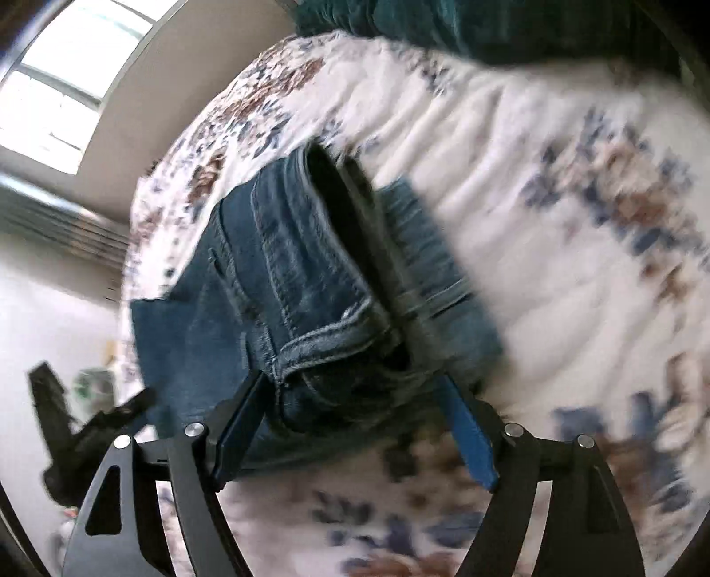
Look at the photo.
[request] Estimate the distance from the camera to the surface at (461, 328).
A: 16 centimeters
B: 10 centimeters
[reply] B
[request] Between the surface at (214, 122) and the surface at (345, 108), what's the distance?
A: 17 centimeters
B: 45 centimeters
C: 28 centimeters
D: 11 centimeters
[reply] C
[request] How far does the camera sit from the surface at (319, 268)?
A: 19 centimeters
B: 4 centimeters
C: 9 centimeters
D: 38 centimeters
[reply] C
